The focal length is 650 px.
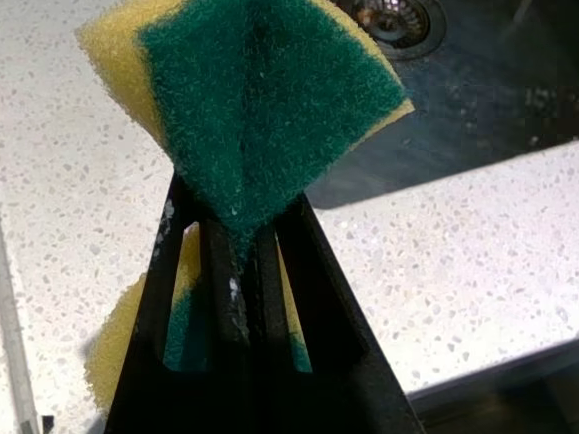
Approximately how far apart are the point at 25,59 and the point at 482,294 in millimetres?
288

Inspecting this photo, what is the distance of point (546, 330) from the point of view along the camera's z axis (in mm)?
339

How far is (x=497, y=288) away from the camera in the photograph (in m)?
0.345

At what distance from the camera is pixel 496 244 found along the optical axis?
0.356 m

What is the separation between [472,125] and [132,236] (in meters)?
0.443

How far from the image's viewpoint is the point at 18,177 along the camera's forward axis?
1.107ft

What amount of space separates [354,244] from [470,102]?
15.72 inches

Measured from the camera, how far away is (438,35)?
729 millimetres

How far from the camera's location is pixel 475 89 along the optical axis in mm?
702

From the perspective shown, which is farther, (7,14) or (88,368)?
(7,14)

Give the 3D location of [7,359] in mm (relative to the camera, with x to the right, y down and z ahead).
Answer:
(-129, 66, 284)

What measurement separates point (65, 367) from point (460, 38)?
22.93 inches

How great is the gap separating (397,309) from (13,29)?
0.923ft

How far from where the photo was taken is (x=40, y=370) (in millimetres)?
295

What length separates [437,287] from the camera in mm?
341

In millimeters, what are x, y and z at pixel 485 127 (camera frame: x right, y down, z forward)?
(186, -88, 680)

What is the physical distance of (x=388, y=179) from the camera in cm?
62.6

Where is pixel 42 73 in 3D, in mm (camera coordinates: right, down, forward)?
(-148, -86, 372)

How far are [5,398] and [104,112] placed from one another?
0.166m
